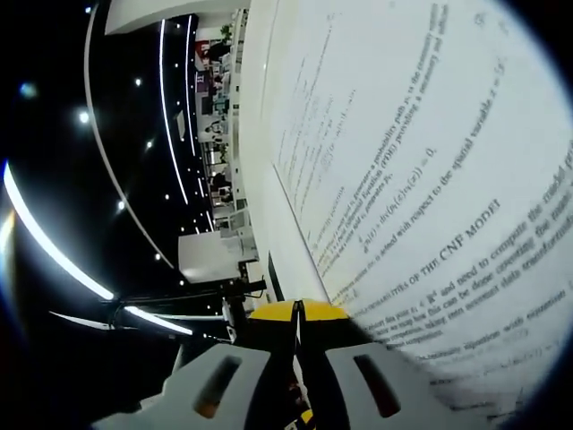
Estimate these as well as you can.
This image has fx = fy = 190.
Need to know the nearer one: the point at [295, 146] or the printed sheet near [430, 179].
the printed sheet near [430, 179]
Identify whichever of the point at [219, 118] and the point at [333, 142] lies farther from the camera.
the point at [219, 118]
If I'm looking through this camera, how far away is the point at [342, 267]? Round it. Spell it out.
nine centimetres
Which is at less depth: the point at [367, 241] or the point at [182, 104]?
the point at [367, 241]
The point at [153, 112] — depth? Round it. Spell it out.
three hundred one centimetres
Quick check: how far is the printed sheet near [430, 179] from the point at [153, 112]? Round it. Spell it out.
five hundred fifteen centimetres
